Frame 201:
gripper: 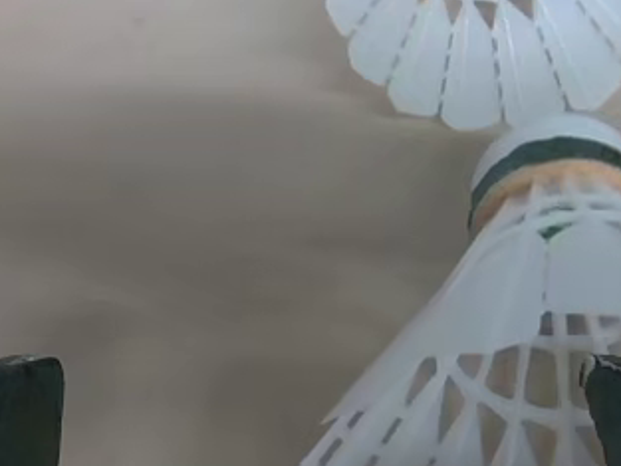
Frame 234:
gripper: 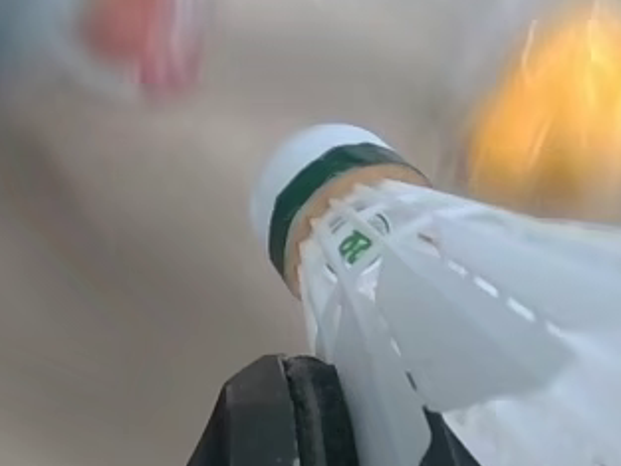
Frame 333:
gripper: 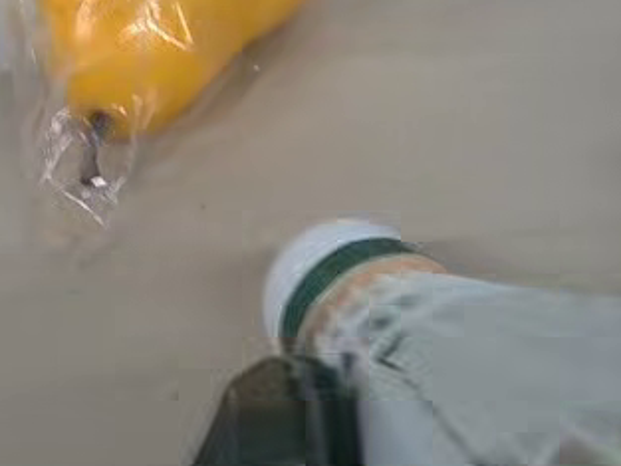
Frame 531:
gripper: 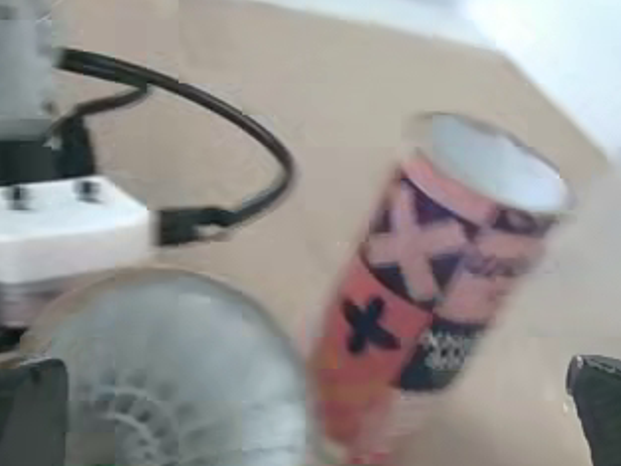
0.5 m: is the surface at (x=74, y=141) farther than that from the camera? Nope.
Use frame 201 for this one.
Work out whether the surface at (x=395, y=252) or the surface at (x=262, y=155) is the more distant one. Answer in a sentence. Looking at the surface at (x=395, y=252) and the surface at (x=262, y=155), the one further back is the surface at (x=262, y=155).
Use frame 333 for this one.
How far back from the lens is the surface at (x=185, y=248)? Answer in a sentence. Looking through the camera, the surface at (x=185, y=248) is about 0.150 m away.
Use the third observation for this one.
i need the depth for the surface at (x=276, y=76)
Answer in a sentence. In camera coordinates, the surface at (x=276, y=76) has a depth of 0.188 m.
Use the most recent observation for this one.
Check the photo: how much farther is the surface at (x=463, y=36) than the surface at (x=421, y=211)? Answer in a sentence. The depth gap between the surface at (x=421, y=211) and the farther surface at (x=463, y=36) is 0.624 m.
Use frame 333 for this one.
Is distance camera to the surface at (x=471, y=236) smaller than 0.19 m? Yep.
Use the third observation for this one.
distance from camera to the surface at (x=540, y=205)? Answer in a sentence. Measured from the camera, the surface at (x=540, y=205) is 0.144 m away.
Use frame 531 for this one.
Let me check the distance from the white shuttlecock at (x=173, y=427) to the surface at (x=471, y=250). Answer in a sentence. The white shuttlecock at (x=173, y=427) and the surface at (x=471, y=250) are 0.145 m apart.
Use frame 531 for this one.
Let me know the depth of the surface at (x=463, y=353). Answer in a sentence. The depth of the surface at (x=463, y=353) is 0.320 m.
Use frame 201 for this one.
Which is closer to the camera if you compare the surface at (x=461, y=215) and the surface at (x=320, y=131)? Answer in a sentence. Comparing the surface at (x=461, y=215) and the surface at (x=320, y=131), the smaller distance from the camera belongs to the surface at (x=461, y=215).
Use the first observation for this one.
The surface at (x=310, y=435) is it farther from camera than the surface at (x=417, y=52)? Nope.
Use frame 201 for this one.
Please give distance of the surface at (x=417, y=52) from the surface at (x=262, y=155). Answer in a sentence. The direct distance between the surface at (x=417, y=52) and the surface at (x=262, y=155) works out to 0.037 m.
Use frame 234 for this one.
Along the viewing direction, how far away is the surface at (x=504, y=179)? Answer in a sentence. From where the picture was taken, the surface at (x=504, y=179) is about 0.356 m away.
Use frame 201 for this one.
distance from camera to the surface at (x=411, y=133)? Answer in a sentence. The surface at (x=411, y=133) is at a depth of 0.161 m.
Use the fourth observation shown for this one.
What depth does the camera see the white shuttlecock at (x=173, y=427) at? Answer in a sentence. The estimated depth of the white shuttlecock at (x=173, y=427) from the camera is 0.193 m.
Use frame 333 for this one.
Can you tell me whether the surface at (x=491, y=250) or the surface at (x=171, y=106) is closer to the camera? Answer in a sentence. Of the surface at (x=491, y=250) and the surface at (x=171, y=106), the one in front from the camera's view is the surface at (x=491, y=250).
